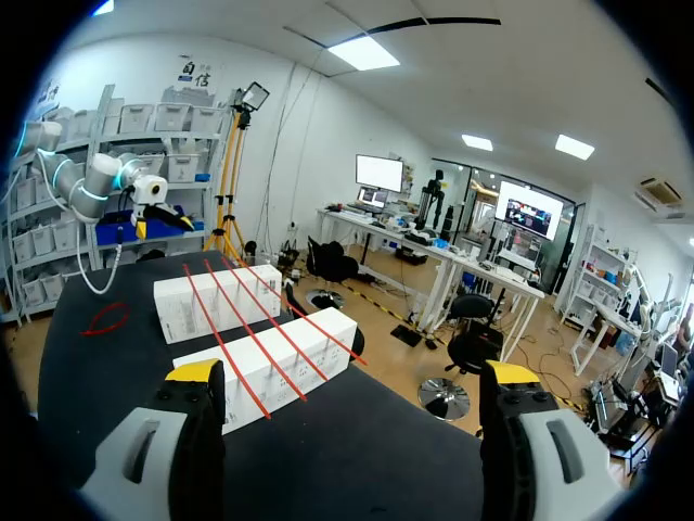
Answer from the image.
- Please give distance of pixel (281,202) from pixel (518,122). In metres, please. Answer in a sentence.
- As the crow flies, pixel (281,202) to pixel (518,122) is 3.45 meters.
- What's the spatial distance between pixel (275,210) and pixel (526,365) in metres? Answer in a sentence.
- The direct distance between pixel (275,210) and pixel (526,365) works out to 3.35 meters.
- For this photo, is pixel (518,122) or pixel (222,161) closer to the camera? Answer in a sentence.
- Between pixel (518,122) and pixel (222,161), the lens is nearest to pixel (222,161).
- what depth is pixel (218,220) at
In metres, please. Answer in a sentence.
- Pixel (218,220) is at a depth of 1.73 meters.
